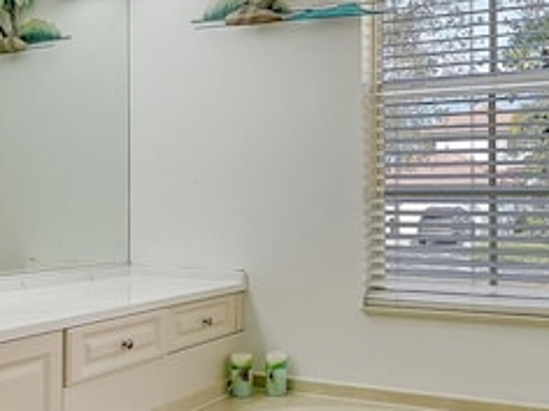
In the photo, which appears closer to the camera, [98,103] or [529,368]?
[529,368]

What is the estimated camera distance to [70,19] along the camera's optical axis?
280cm

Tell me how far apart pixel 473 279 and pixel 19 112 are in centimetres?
167

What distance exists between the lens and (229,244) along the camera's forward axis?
2.72 metres

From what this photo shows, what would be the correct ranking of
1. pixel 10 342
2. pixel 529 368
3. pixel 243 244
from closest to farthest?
pixel 10 342, pixel 529 368, pixel 243 244

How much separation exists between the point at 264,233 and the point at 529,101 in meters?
1.01

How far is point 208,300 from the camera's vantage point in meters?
2.49

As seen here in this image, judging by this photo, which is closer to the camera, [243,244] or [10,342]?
[10,342]

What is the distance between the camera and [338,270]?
2536 millimetres

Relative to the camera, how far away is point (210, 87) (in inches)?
109

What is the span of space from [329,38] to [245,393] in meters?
1.27

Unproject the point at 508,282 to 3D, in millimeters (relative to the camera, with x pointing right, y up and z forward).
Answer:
(753, -247, 2347)

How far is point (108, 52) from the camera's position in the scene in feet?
9.48

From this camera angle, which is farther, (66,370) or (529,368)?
(529,368)

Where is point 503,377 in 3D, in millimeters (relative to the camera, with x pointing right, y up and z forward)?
(723, -543, 2299)

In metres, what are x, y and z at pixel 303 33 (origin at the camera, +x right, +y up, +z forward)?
(0.10, 0.61, 2.58)

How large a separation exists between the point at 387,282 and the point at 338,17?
0.93m

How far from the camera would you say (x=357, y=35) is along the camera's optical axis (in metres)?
2.51

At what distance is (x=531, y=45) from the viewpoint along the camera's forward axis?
231 centimetres

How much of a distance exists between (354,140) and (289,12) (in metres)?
0.51

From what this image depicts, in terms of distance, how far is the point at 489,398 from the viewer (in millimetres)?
2319

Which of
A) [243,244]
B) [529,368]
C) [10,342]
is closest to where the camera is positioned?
[10,342]

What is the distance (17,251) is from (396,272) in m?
1.32
